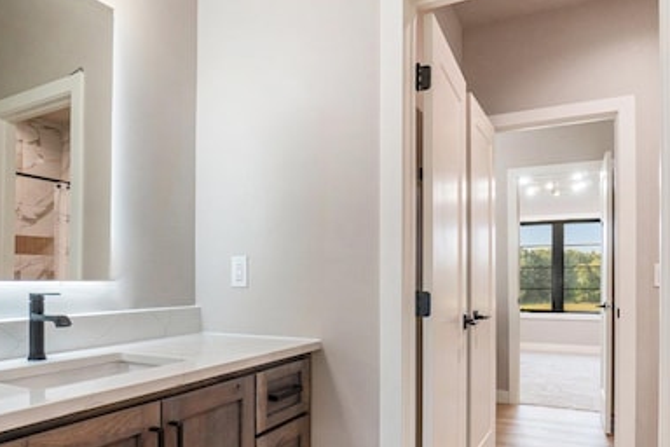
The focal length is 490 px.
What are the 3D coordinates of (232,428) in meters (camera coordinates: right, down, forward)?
(-0.30, 0.59, 1.33)

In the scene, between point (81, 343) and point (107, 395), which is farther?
point (81, 343)

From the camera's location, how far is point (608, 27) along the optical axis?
3.15 meters

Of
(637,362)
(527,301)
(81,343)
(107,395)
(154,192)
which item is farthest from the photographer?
(527,301)

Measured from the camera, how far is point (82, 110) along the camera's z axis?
1733 mm

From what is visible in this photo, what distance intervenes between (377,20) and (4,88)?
1.25 m

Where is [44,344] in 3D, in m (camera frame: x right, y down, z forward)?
(-0.89, 0.37, 1.41)

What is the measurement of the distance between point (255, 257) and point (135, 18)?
1033 mm

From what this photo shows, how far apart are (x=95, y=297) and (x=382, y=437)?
1.14 metres

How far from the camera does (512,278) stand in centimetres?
494

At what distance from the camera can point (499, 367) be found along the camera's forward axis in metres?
4.62

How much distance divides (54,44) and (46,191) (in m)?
0.50

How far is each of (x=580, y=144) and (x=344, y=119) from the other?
13.3 feet

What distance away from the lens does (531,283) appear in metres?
8.38

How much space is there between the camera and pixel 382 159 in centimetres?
175

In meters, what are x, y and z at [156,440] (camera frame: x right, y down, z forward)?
(-0.43, 0.52, 1.08)

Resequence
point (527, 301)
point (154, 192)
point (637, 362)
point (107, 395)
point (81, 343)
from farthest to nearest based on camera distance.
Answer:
1. point (527, 301)
2. point (637, 362)
3. point (154, 192)
4. point (81, 343)
5. point (107, 395)

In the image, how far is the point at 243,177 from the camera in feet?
6.66

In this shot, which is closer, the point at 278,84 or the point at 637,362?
the point at 278,84

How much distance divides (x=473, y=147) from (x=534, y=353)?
609cm

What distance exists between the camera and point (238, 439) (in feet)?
4.44

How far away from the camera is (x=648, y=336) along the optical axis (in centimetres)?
293

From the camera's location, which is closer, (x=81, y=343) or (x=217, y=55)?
(x=81, y=343)
